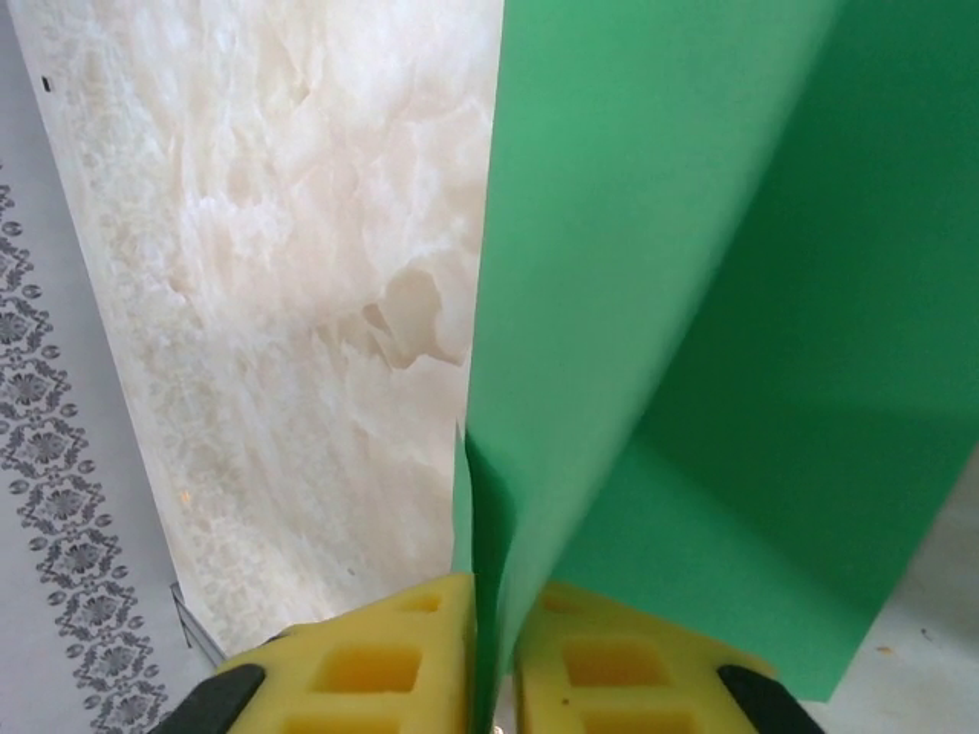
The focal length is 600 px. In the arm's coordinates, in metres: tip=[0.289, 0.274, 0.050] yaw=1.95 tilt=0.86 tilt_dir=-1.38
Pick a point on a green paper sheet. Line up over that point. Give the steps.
Green paper sheet: pixel (722, 421)
Spot straight below the gripper: (633, 518)
Offset right in the image ~ 0.015 m
Offset up in the image ~ 0.024 m
Image right, in the arm's axes = (cos(yaw), sin(yaw)) = (cos(1.95), sin(1.95)) = (-0.370, 0.929)
Image up, in the arm's axes = (-sin(yaw), cos(yaw)) = (-0.929, -0.370)
Move = offset right * image right + offset up * image up = 0.015 * (-0.370, 0.929) + 0.024 * (-0.929, -0.370) = (-0.028, 0.005) m
Goal = tip + move = (0.289, 0.274) + (-0.028, 0.005) = (0.261, 0.279) m
Distance to move = sqrt((-0.028)**2 + 0.005**2) = 0.028 m
Lined up before the move (within 0.02 m)? 0.028 >= 0.02, so no
